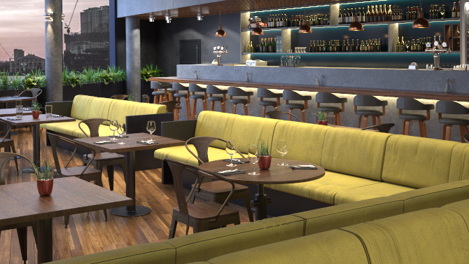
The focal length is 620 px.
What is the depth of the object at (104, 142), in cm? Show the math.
Edge pixels: (95, 143), (116, 141)
Physical size ≈ 23.0 cm
Size in the image = √((116 − 95)² + (143 − 141)²) = 21 px
Depth = focal length × physical size ÷ size in the image = 620 × 23.0 ÷ 21 = 679.0 cm
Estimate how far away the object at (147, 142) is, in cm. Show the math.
Edge pixels: (137, 142), (156, 141)
Physical size ≈ 20.1 cm
Size in the image = √((156 − 137)² + (142 − 141)²) = 19 px
Depth = focal length × physical size ÷ size in the image = 620 × 20.1 ÷ 19 = 655.9 cm
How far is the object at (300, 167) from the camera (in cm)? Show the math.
Edge pixels: (288, 166), (316, 167)
Physical size ≈ 22.8 cm
Size in the image = √((316 − 288)² + (167 − 166)²) = 28 px
Depth = focal length × physical size ÷ size in the image = 620 × 22.8 ÷ 28 = 504.9 cm
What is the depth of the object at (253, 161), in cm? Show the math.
Edge pixels: (253, 143), (252, 175)
Physical size ≈ 24.2 cm
Size in the image = √((253 − 252)² + (175 − 143)²) = 32 px
Depth = focal length × physical size ÷ size in the image = 620 × 24.2 ÷ 32 = 468.9 cm
